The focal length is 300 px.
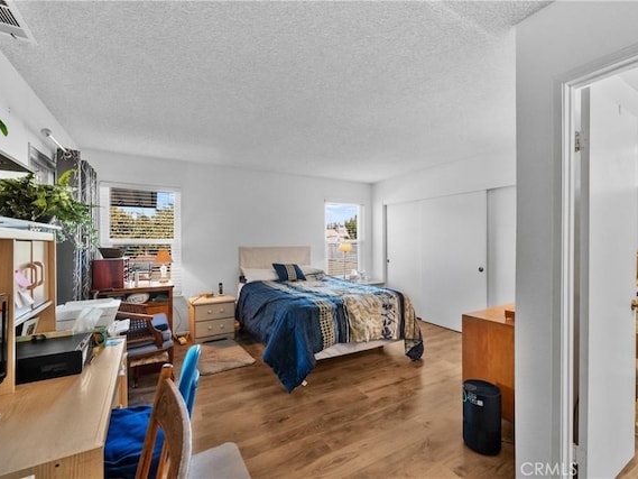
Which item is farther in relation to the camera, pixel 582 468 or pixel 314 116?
pixel 314 116

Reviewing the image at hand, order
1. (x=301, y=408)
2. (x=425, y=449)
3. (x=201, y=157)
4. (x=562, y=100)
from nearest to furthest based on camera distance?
1. (x=562, y=100)
2. (x=425, y=449)
3. (x=301, y=408)
4. (x=201, y=157)

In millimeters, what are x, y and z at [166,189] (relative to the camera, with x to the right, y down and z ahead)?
(-2108, -699, 4205)

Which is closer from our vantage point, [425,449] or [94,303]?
[425,449]

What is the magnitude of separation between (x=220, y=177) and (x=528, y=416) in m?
4.36

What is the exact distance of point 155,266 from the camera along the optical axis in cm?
411

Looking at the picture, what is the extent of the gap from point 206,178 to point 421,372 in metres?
3.76

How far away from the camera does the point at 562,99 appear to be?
136 cm

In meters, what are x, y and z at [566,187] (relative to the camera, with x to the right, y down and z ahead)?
(1.13, -0.24, 1.35)

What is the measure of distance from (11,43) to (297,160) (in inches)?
115

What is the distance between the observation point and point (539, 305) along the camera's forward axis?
4.74 feet

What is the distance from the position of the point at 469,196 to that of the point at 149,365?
4.30 metres

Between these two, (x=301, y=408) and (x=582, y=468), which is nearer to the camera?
(x=582, y=468)

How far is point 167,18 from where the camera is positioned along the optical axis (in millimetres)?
1533

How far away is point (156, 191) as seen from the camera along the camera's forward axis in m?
4.17

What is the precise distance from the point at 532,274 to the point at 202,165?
423 cm

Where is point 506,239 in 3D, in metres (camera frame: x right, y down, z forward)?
(2.41, 0.00, 3.83)

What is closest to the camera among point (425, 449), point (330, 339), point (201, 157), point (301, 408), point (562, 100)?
point (562, 100)

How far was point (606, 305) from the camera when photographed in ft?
4.90

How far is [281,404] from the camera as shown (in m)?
2.44

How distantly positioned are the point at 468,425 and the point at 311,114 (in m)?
2.67

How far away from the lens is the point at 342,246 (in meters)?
5.25

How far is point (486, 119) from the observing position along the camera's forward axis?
2.82 meters
